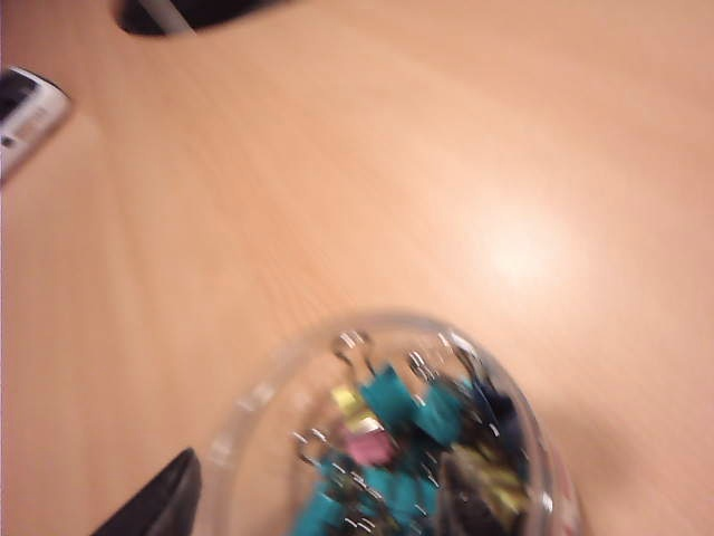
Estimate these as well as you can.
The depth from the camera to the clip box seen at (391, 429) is 18.6 cm.
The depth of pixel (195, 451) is 24.1 cm.
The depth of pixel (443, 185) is 25.9 cm.
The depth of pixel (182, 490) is 9.1 cm.
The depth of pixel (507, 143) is 25.4 cm.
